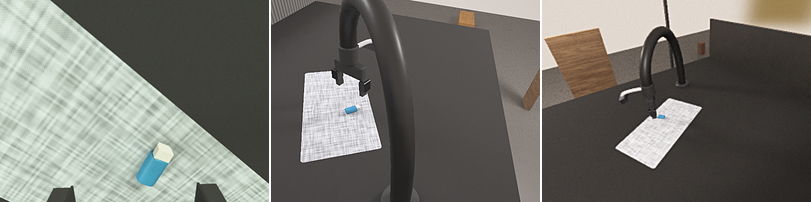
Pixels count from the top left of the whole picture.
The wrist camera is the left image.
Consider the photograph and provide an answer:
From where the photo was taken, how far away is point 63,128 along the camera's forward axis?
0.182 m

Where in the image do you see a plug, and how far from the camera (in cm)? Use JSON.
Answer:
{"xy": [154, 165], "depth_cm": 18.3}

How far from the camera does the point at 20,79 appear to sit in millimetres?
161

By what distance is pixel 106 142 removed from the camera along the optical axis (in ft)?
0.623

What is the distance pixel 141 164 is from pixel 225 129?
3.91 inches

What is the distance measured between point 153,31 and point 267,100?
0.135m

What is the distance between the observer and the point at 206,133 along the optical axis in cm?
19.1

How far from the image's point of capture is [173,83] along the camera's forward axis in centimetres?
16.9

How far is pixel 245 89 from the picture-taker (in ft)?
0.572

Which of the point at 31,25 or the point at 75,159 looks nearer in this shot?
the point at 31,25

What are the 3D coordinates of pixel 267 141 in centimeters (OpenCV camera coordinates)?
(14.9, 4.5, 19.9)

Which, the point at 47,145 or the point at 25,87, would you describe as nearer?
the point at 25,87

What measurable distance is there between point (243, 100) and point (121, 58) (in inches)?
5.07

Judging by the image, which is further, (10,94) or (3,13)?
(10,94)

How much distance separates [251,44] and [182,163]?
0.141m

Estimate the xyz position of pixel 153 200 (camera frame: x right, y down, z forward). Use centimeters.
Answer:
(2.4, 12.7, 22.6)

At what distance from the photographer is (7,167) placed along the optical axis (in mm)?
197

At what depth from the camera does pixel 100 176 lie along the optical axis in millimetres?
207
